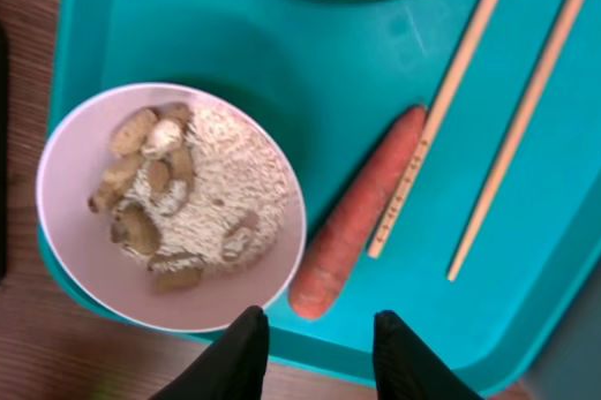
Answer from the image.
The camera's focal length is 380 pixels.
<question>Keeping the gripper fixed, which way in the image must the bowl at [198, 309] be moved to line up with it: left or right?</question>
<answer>right</answer>
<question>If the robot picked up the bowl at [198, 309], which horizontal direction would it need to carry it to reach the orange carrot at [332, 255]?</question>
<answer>right</answer>
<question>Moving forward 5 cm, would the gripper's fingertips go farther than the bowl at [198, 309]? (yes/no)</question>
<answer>no</answer>
